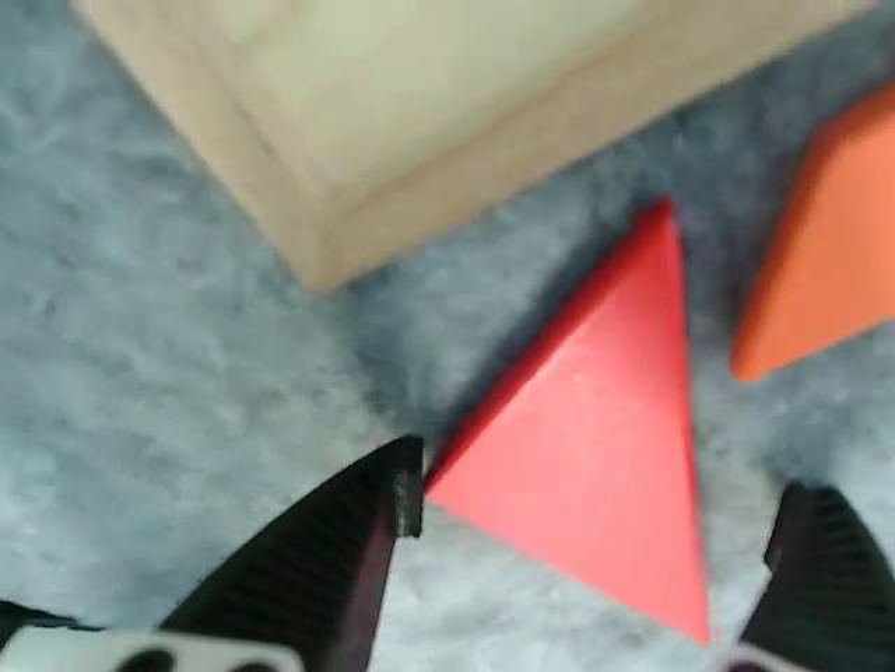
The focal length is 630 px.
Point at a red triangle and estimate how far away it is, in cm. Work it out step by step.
Pixel: (569, 465)
Edge pixels: (455, 439), (689, 422)
Span in pixels = √((689 − 455)² + (439 − 422)²) = 235 px
Physical span ≈ 3.9 cm
Depth = focal length × physical span / span in pixels = 630 × 3.9 / 235 = 10.5 cm
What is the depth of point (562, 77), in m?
0.074
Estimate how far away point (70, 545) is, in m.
0.165
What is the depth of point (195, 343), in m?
0.118
